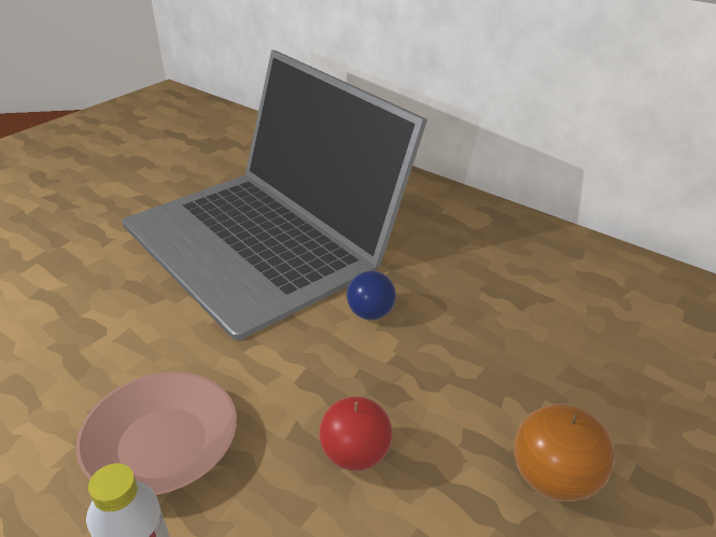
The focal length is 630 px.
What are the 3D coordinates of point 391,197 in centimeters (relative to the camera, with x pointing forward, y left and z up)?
(77.1, -4.0, 8.6)

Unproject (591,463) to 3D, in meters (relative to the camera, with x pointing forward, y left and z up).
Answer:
(0.505, -0.186, -0.155)

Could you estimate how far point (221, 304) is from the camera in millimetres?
737

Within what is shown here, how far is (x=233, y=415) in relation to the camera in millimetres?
589

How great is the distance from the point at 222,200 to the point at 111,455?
1.460ft

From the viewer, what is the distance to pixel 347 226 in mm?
831

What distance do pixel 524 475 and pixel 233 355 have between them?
326 millimetres

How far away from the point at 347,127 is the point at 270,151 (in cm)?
16.6

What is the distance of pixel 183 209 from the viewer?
0.91 meters

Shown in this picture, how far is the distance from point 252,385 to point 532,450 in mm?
285

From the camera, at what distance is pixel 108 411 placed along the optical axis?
1.964 ft

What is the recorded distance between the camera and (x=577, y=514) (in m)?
0.54

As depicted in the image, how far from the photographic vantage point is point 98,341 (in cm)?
70.1

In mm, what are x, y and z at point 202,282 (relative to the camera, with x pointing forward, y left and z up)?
(770, 189, -17)

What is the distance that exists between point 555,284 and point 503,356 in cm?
15.5

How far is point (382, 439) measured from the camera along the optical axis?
54.3 centimetres

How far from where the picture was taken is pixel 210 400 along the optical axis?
2.015 feet

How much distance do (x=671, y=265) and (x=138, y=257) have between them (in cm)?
69.3
